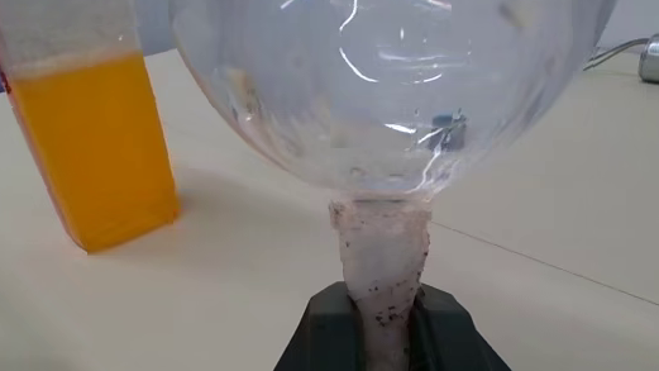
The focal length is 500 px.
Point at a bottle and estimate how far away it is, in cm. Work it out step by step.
Pixel: (53, 8)
Edges: (12, 103), (142, 56)
Size in the image = √((142 − 12)² + (103 − 56)²) = 138 px
True size ≈ 6.1 cm
Distance = focal length × true size / size in the image = 500 × 6.1 / 138 = 22.1 cm
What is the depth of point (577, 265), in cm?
22.2
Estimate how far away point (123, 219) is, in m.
0.265
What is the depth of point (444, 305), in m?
0.081
